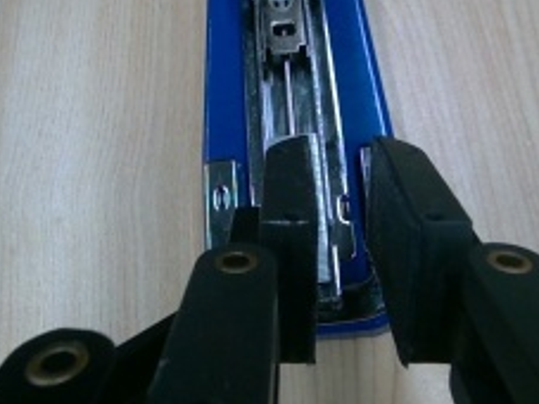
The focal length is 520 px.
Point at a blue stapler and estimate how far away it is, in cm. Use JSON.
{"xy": [295, 93], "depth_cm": 14.0}
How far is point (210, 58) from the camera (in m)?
0.163
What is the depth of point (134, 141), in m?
0.166
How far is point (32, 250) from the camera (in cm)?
15.7
